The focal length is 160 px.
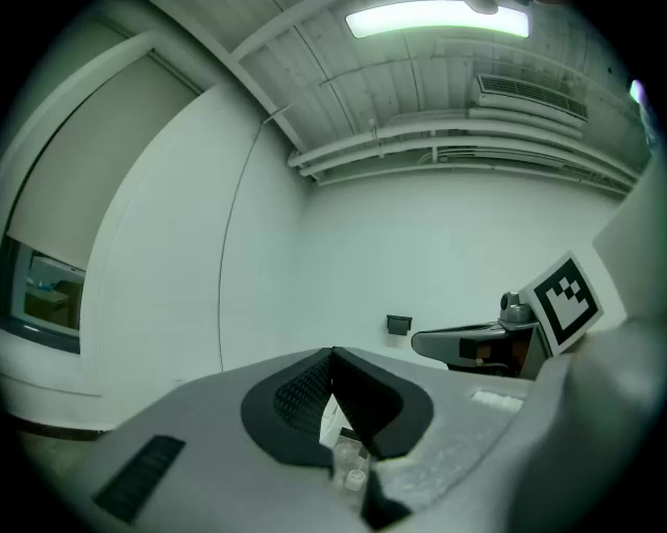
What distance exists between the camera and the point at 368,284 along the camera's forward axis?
4.293 feet

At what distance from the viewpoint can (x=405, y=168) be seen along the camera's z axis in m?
1.41

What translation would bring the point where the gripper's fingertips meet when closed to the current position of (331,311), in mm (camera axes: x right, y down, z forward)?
(-28, 353, 1262)

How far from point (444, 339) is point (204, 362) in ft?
4.50

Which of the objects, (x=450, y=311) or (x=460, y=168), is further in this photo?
(x=460, y=168)

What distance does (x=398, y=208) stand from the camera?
55.36 inches

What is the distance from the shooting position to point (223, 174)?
985 mm

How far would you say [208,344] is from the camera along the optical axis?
874 millimetres

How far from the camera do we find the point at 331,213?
1.75 m

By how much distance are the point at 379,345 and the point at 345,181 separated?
1846mm

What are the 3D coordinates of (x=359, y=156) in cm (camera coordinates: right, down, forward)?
(25.8, -114.3, 142.7)

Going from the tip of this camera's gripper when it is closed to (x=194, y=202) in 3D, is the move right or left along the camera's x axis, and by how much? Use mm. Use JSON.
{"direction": "left", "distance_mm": 956}

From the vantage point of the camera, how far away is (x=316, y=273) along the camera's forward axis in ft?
5.17

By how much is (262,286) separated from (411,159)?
2141 mm

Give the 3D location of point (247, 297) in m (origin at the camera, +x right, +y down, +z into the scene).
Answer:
(-0.729, 0.260, 1.214)

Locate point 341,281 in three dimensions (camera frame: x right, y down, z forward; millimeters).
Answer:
(66, 139, 1429)

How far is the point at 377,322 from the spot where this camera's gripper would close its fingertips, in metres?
1.18

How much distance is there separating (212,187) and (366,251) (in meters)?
1.37

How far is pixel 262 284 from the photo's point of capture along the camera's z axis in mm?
1366

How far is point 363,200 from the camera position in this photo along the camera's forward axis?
5.324 feet

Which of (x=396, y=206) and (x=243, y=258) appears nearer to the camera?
(x=243, y=258)

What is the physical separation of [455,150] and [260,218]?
2.05 meters

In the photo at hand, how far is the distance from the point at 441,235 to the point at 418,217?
0.27 m

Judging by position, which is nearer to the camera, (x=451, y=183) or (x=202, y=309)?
(x=202, y=309)

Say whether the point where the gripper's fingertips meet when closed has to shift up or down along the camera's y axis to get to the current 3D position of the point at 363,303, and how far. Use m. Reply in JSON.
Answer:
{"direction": "down", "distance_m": 0.256}

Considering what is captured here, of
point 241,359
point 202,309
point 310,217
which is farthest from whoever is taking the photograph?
point 310,217

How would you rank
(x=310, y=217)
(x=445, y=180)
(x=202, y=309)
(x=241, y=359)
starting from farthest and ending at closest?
(x=310, y=217) > (x=445, y=180) > (x=241, y=359) > (x=202, y=309)
